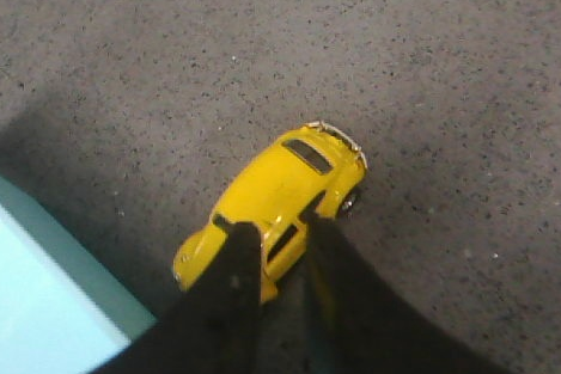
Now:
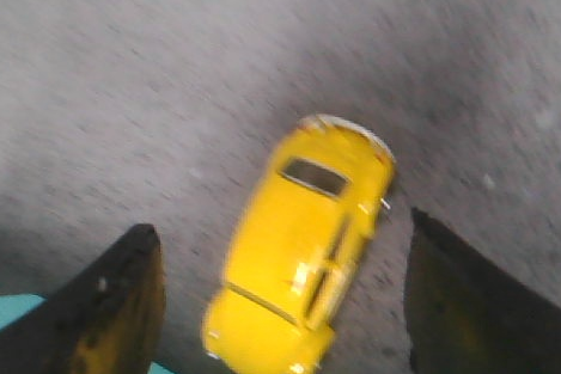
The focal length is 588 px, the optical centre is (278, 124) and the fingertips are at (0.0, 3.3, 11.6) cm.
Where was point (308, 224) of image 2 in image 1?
[293, 185]
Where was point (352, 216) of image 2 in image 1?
[326, 194]
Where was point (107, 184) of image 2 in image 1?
[126, 128]
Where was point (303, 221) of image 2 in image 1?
[290, 182]
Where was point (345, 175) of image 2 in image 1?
[331, 162]
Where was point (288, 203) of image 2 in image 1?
[283, 165]
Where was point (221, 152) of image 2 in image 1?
[231, 130]
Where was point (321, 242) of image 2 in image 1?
[299, 203]
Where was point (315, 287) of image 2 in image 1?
[283, 235]
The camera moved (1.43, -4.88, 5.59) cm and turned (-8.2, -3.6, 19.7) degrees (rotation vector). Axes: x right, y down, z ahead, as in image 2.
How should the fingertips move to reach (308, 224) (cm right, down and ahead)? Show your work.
In image 1: (293, 185)
Lens distortion: small
Corrected for the turn = (293, 185) rotated by (8.2, 3.6, -19.7) degrees = (335, 87)
Shift in y = 87 - 224 = -137 px
Pixels from centre = 87 - 124 = -37 px
Depth = (focal length × move down - pixels from centre × move ahead) / shift = (588 × (-4.88) - (-37) × 5.59) / (-137) = (-2869.44 - (-206.83)) / (-137) = -2662.61 / (-137) = 19.4 cm
Right of the camera = (x - centre x) × depth / focal length = (308 - 278) × 19.4 / 588 = 1.0 cm
Down from the camera = (y - centre y) × depth / focal length = (224 - 124) × 19.4 / 588 = 3.3 cm
Offset = (right, down, depth) - fingertips = (1.0, 3.3, 19.4) - (0.0, 3.3, 11.6) = (1.0, 0.0, 7.8) cm
Between the fingers? no
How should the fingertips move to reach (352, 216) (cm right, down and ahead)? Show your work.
In image 1: (326, 194)
Lens distortion: small
Corrected for the turn = (326, 194) rotated by (8.2, 3.6, -19.7) degrees = (369, 85)
Shift in y = 85 - 216 = -131 px
Pixels from centre = 85 - 124 = -39 px
Depth = (focal length × move down - pixels from centre × move ahead) / shift = (588 × (-4.88) - (-39) × 5.59) / (-131) = (-2869.44 - (-218.01)) / (-131) = -2651.43 / (-131) = 20.2 cm
Right of the camera = (x - centre x) × depth / focal length = (352 - 278) × 20.2 / 588 = 2.5 cm
Down from the camera = (y - centre y) × depth / focal length = (216 - 124) × 20.2 / 588 = 3.2 cm
Offset = (right, down, depth) - fingertips = (2.5, 3.2, 20.2) - (0.0, 3.3, 11.6) = (2.5, -0.1, 8.6) cm
Between the fingers? no
